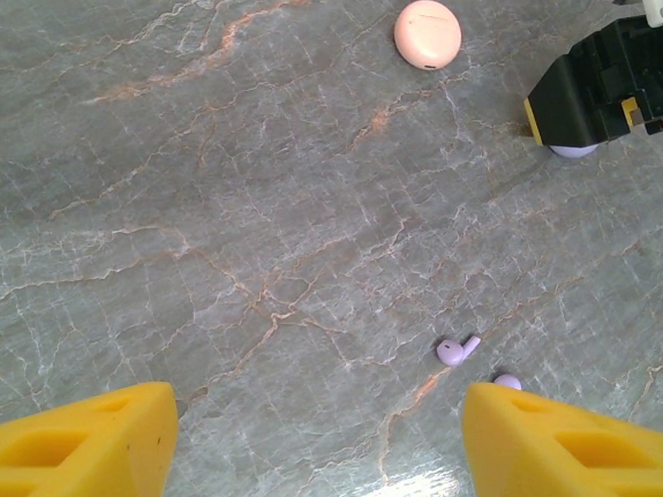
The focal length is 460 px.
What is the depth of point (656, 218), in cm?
36.8
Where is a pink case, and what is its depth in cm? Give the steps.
Pixel: (428, 34)
Endpoints: (393, 35), (461, 35)
Size in the image = 461 − 393 = 68 px
True size ≈ 5.0 cm
Depth = focal length × true size ÷ size in the image = 460 × 5.0 ÷ 68 = 33.8 cm
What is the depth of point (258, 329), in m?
0.266
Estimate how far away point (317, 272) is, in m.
0.282
